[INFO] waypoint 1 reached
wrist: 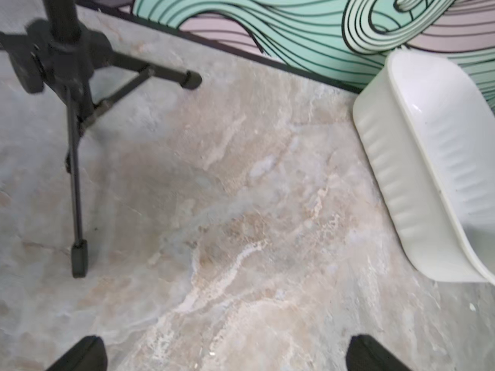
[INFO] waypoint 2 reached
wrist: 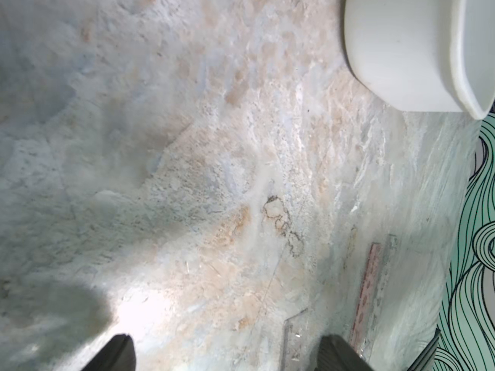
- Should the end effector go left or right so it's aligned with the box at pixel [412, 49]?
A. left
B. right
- B
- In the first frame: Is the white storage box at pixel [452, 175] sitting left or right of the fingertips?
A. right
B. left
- A
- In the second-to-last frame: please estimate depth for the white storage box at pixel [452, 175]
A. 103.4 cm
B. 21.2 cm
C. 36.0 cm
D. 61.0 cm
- C
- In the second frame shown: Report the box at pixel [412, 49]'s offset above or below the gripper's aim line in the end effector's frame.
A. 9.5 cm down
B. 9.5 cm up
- B
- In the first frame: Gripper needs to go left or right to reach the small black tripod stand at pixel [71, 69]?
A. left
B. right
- A
